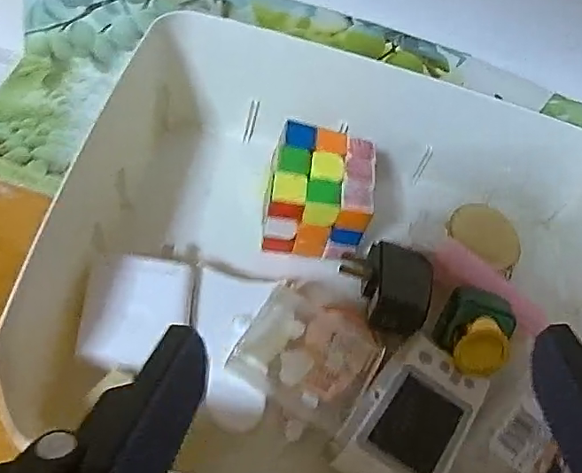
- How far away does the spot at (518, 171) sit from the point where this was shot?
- 35.1 cm
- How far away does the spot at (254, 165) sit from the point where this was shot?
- 35.2 cm
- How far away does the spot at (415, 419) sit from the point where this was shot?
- 25.4 cm
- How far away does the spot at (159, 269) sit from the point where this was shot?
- 26.5 cm
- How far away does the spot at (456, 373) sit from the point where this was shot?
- 27.6 cm
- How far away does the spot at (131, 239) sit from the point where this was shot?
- 30.2 cm
